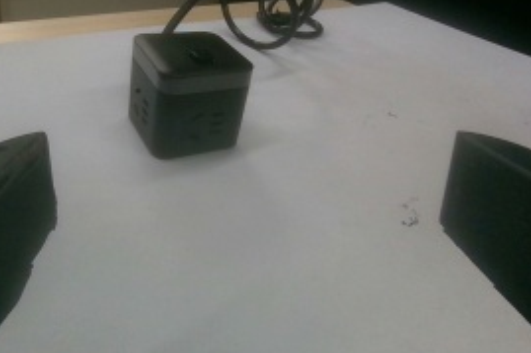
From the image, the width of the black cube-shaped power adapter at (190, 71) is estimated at 7.0 centimetres.
